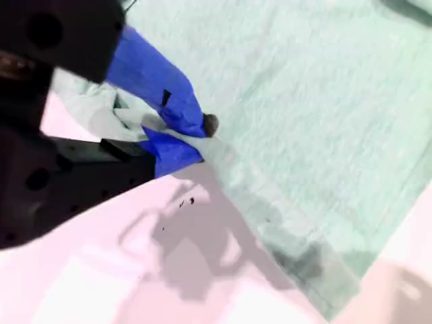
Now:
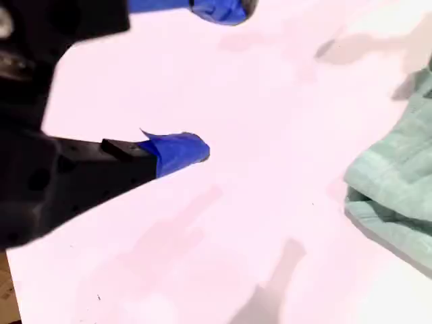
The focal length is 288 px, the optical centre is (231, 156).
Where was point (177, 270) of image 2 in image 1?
out of view
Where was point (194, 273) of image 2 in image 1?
out of view
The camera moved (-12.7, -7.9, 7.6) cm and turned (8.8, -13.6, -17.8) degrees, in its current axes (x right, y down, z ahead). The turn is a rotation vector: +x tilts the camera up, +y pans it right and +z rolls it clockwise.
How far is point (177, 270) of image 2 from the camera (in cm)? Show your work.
In image 1: out of view, so can't triangulate
Estimated depth ~ 21.6 cm
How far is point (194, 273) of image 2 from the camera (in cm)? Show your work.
In image 1: out of view, so can't triangulate
Estimated depth ~ 20.7 cm
